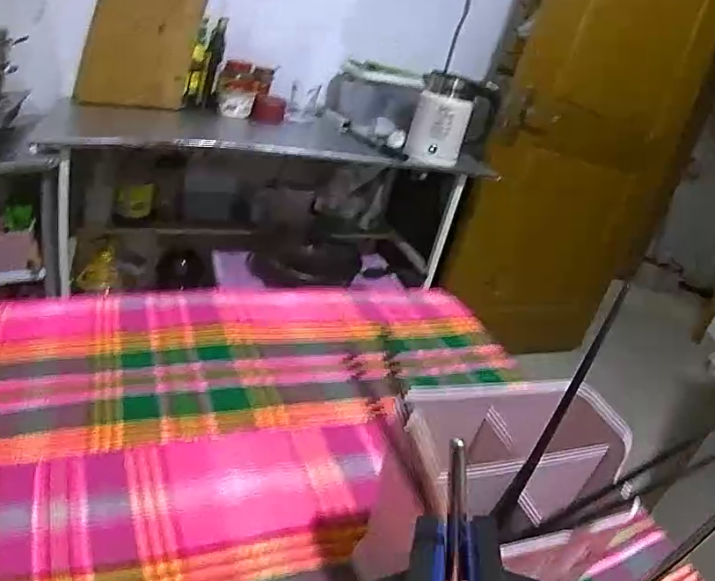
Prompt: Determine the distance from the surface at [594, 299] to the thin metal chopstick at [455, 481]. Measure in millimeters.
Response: Around 2183 millimeters, point to point.

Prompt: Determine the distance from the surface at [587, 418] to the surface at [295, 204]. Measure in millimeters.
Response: Around 1388 millimeters, point to point.

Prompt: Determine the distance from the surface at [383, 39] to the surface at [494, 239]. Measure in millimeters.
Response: Around 751 millimeters, point to point.

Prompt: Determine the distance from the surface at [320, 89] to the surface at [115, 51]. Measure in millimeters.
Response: Around 647 millimeters, point to point.

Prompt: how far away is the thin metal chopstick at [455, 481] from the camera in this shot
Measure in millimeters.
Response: It's roughly 129 millimeters from the lens.

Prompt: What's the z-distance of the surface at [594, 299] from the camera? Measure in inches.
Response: 82.5 inches from the camera.

